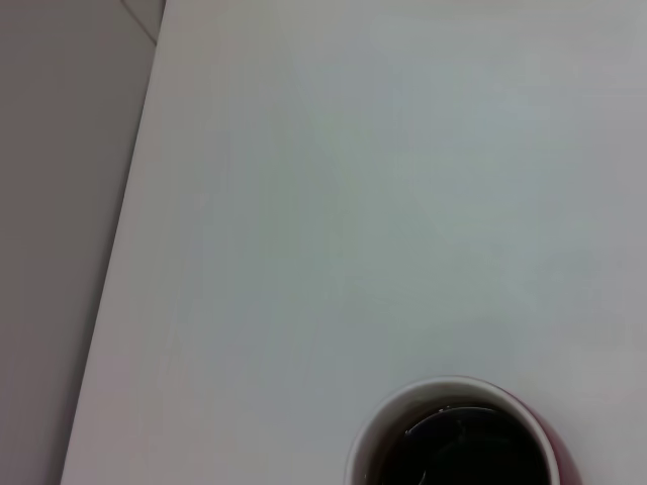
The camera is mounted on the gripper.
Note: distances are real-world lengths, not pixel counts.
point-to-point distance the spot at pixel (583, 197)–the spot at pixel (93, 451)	33.1 cm.
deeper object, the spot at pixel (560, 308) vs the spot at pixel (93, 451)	The spot at pixel (93, 451).
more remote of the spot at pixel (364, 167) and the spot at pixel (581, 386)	The spot at pixel (364, 167).
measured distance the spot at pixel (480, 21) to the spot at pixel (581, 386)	26.1 cm.
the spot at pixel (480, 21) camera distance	43.4 cm.
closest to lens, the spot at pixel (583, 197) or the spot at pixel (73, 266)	The spot at pixel (583, 197).
